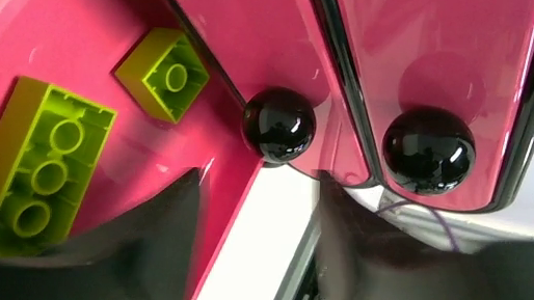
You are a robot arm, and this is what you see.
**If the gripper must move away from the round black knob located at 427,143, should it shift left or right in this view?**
left

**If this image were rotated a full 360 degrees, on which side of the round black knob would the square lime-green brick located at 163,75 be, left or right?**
left

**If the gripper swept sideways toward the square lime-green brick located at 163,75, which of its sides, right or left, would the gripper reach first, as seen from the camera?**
right

